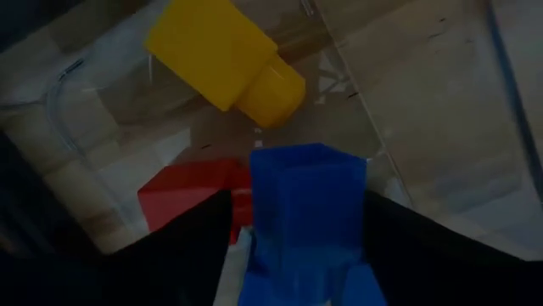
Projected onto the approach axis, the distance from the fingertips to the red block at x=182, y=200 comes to 0.6 cm.
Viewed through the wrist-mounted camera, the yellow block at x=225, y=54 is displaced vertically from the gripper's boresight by 5.6 cm up.
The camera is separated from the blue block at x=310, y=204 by 8.6 cm.
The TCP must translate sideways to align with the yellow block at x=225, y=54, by 2.7 cm left.
